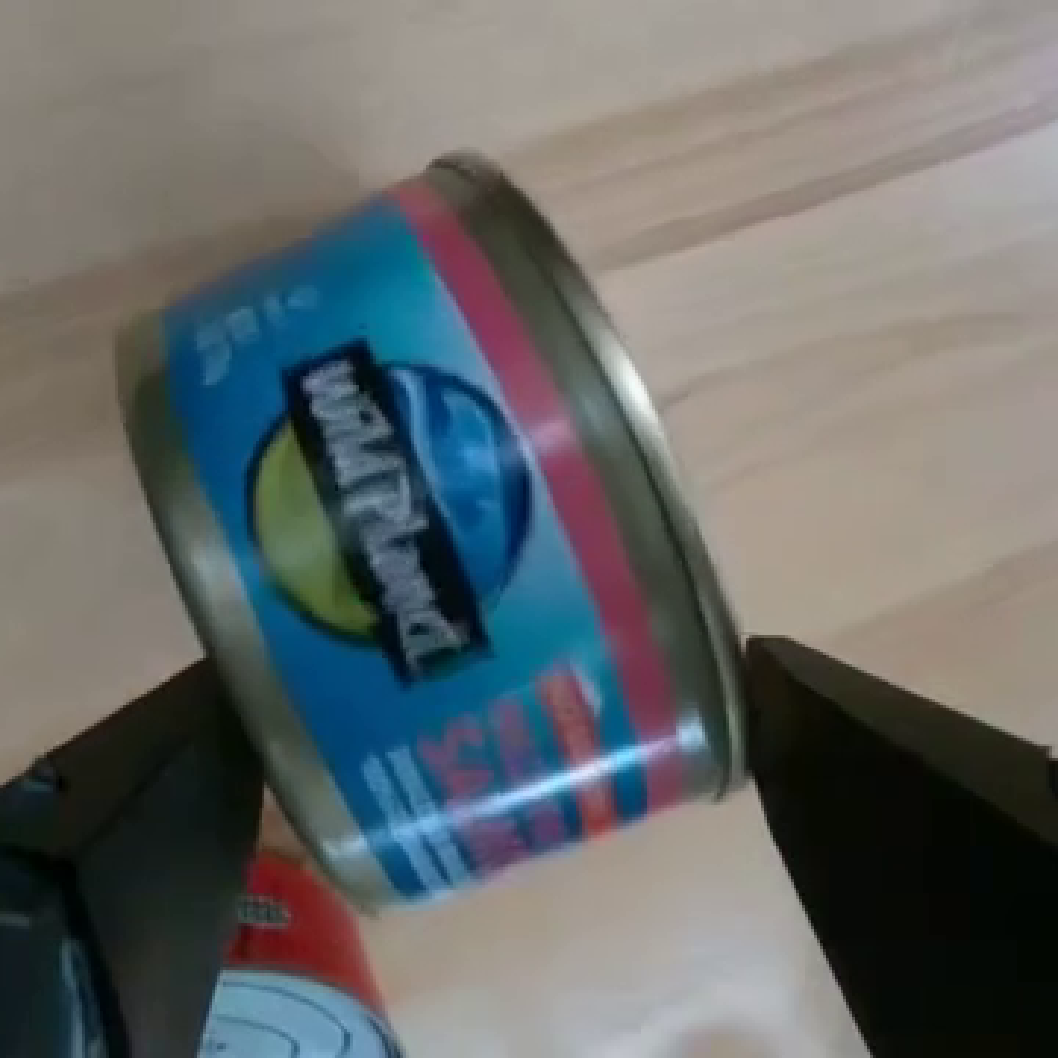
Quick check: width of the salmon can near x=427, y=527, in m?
0.044 metres
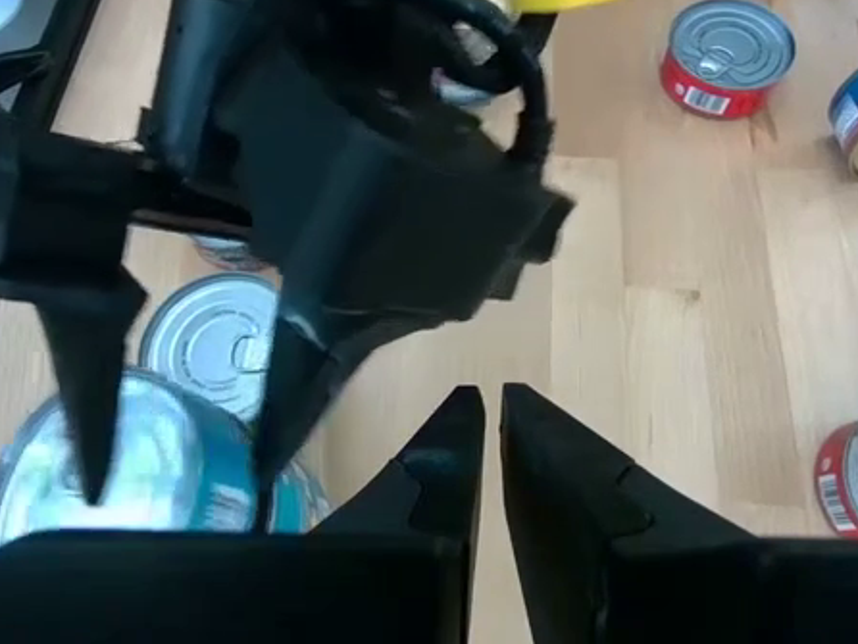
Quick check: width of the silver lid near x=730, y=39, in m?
0.084 metres
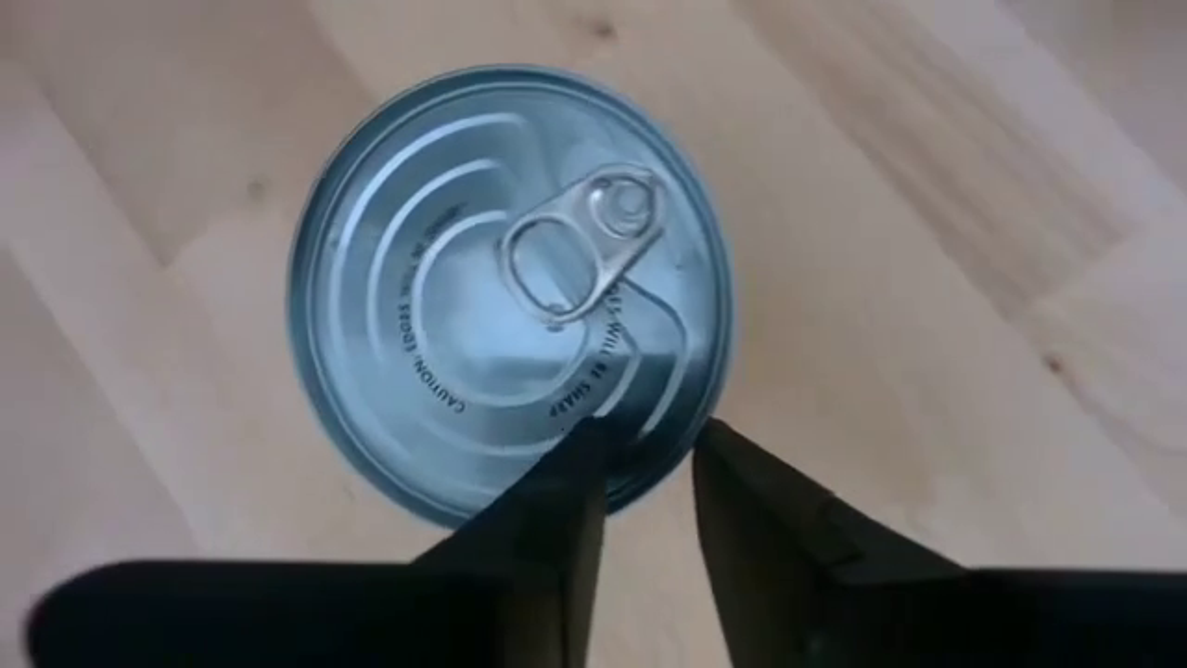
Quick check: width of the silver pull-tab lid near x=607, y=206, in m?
0.018 metres
